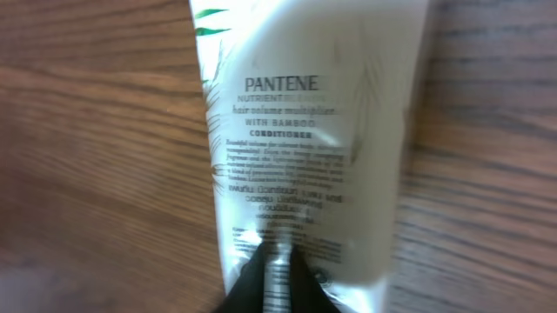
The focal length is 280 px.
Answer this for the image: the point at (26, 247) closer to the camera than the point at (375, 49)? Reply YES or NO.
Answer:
NO
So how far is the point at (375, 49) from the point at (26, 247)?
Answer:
approx. 298 mm
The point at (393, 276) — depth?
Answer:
approx. 113 mm
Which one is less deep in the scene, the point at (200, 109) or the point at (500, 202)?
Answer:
the point at (500, 202)
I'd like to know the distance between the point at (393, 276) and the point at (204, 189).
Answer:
approx. 90 mm
